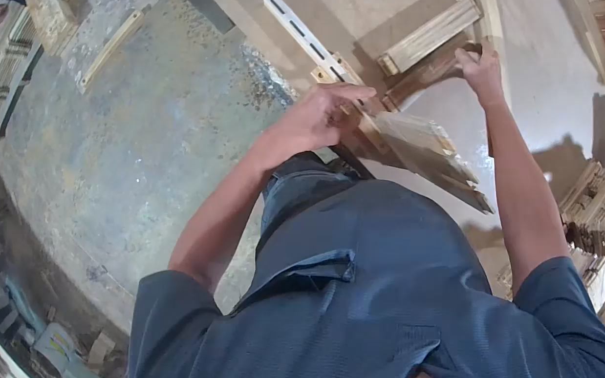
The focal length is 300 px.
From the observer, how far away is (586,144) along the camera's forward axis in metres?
0.590

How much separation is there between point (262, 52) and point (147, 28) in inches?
39.78

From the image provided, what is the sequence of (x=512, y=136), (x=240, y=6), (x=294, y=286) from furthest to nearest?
(x=240, y=6) > (x=512, y=136) > (x=294, y=286)

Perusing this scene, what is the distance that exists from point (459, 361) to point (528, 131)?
0.638 meters

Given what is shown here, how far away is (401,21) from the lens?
47.6 cm

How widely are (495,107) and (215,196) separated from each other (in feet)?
1.415

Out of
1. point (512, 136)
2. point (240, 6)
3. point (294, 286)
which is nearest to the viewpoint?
point (294, 286)

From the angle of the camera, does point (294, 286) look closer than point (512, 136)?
Yes

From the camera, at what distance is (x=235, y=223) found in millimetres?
397

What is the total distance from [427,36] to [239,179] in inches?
15.59

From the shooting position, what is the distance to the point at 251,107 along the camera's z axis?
49.32 inches

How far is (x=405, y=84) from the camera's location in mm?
506

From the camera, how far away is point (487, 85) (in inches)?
15.83

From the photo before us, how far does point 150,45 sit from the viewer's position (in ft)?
3.696

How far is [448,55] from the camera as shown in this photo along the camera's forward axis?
1.597 feet

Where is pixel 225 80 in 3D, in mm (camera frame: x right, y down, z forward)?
(-362, -466, 1251)

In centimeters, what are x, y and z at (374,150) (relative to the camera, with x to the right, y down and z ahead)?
(13.3, -7.1, 54.4)

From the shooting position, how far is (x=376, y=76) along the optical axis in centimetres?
50.1

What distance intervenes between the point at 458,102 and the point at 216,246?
1.657ft

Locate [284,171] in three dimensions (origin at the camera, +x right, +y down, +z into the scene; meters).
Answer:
(-0.036, -0.033, 0.599)

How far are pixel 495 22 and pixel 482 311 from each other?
574 millimetres
